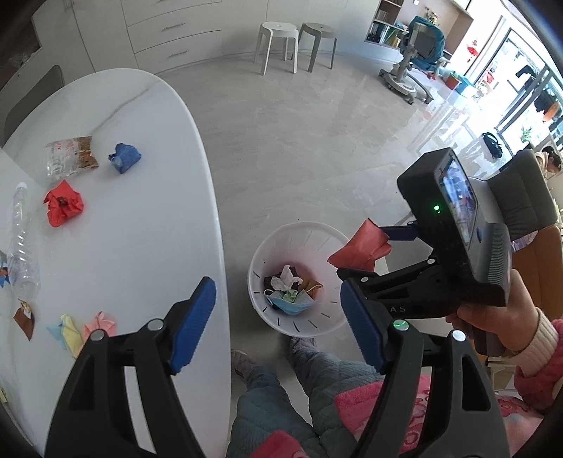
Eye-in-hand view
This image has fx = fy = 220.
### Depth of the point at 437,87 from the viewer (cm)? No need to be exact. Answer in a sentence.
It's roughly 209 centimetres from the lens.

### distance from camera to the point at 455,267 (cm)? No need to be exact. Tell me briefly.
Estimated at 10 centimetres.

### Not the pixel distance, the real one: how far is the point at 389,63 from the point at 455,267 (cm)? No need to be exact. Tell me briefly.
Somewhere around 322 centimetres.

### Which is nearer to the camera, would you say: the point at 412,308 or the point at 389,63? Tell me briefly.
Should be the point at 412,308.

### What's the 3D distance the point at 412,308 to the point at 437,87 (cm)? No need to be exact. Tell me briefly.
Around 380 centimetres, point to point.

### what depth is the point at 317,197 at
In cm, please. No need to be exact. Answer in a sentence.
It's about 110 centimetres away.

### Estimate the true distance between the point at 181,239 and the point at 254,78. In cm, please. No need to be exact. Tell me briefly.
Straight line: 171 centimetres.

### Looking at this photo, what's the depth of the point at 181,239 (cm)? No need to be exact. Tell me briefly.
Looks like 21 centimetres.

